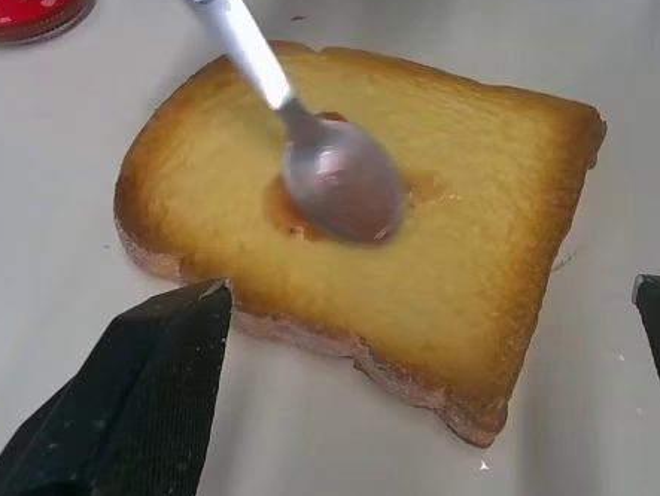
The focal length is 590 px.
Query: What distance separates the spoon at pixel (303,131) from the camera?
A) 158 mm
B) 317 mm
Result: A
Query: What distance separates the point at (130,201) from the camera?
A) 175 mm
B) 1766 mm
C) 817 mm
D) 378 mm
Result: A
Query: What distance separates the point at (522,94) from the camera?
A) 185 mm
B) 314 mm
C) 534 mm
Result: A
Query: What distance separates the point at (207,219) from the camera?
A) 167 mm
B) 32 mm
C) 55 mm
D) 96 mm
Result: A
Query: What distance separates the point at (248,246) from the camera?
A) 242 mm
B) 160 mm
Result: B
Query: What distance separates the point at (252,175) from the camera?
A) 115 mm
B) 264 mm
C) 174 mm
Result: C
